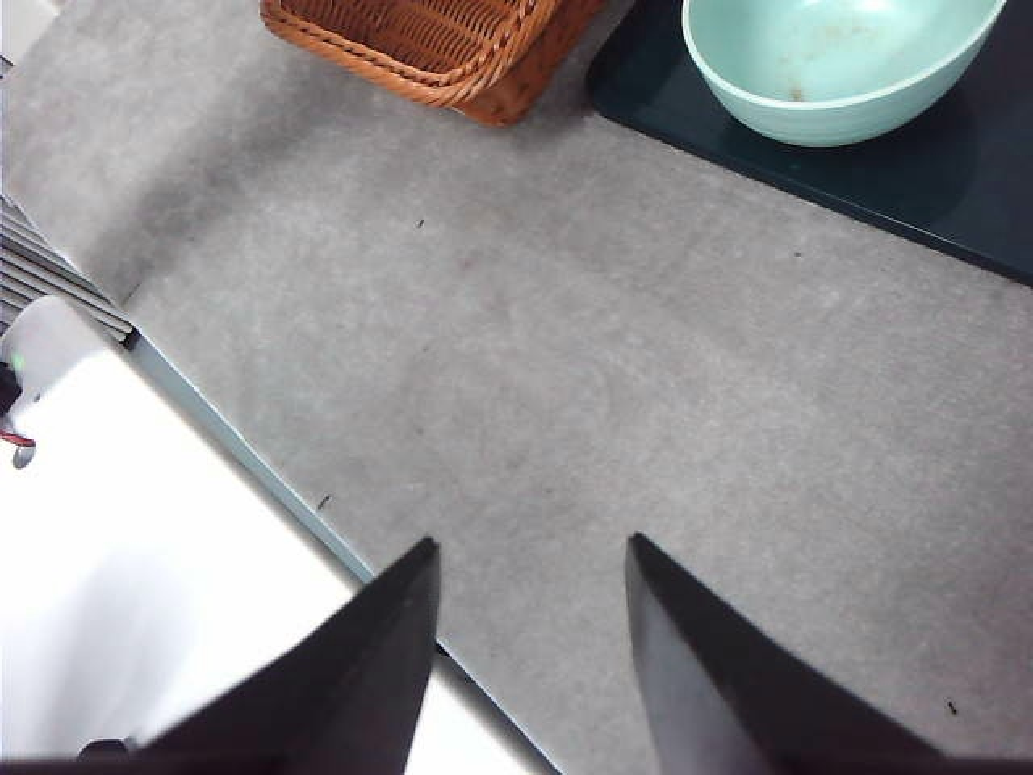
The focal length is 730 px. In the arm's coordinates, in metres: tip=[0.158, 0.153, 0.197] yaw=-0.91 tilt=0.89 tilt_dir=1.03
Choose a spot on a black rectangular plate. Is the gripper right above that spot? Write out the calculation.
Black rectangular plate: pixel (945, 181)
Where the gripper would land: (721, 654)
Error right in the picture ≈ 0.108 m
Error up in the picture ≈ 0.177 m
Picture right, in the arm's axes = (cos(yaw), sin(yaw)) = (cos(-0.91), sin(-0.91)) = (0.614, -0.790)
Picture up, in the arm's axes = (-sin(yaw), cos(yaw)) = (0.790, 0.614)
Move = error right × picture right + error up × picture up = 0.108 × (0.614, -0.790) + 0.177 × (0.790, 0.614) = (0.206, 0.023) m
New position = tip + move = (0.158, 0.153) + (0.206, 0.023) = (0.364, 0.176) m
Length of the move = √(0.206² + 0.023²) = 0.207 m
Lined up (within 0.02 m)? 0.207 ≥ 0.02, so no
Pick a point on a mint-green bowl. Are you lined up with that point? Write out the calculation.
Mint-green bowl: pixel (809, 71)
Where the gripper would land: (721, 654)
Error right in the picture ≈ 0.067 m
Error up in the picture ≈ 0.248 m
Picture right, in the arm's axes = (cos(yaw), sin(yaw)) = (cos(-0.91), sin(-0.91)) = (0.614, -0.790)
Picture up, in the arm's axes = (-sin(yaw), cos(yaw)) = (0.790, 0.614)
Move = error right × picture right + error up × picture up = 0.067 × (0.614, -0.790) + 0.248 × (0.790, 0.614) = (0.237, 0.099) m
New position = tip + move = (0.158, 0.153) + (0.237, 0.099) = (0.395, 0.252) m
Length of the move = √(0.237² + 0.099²) = 0.257 m
Lined up (within 0.02 m)? 0.257 ≥ 0.02, so no
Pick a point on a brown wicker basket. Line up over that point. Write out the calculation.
Brown wicker basket: pixel (478, 57)
Where the gripper would land: (721, 654)
Error right in the picture ≈ -0.071 m
Error up in the picture ≈ 0.251 m
Picture right, in the arm's axes = (cos(yaw), sin(yaw)) = (cos(-0.91), sin(-0.91)) = (0.614, -0.790)
Picture up, in the arm's axes = (-sin(yaw), cos(yaw)) = (0.790, 0.614)
Move = error right × picture right + error up × picture up = -0.071 × (0.614, -0.790) + 0.251 × (0.790, 0.614) = (0.155, 0.210) m
New position = tip + move = (0.158, 0.153) + (0.155, 0.210) = (0.313, 0.363) m
Length of the move = √(0.155² + 0.210²) = 0.261 m
Already lined up (within 0.02 m)? 0.261 ≥ 0.02, so no
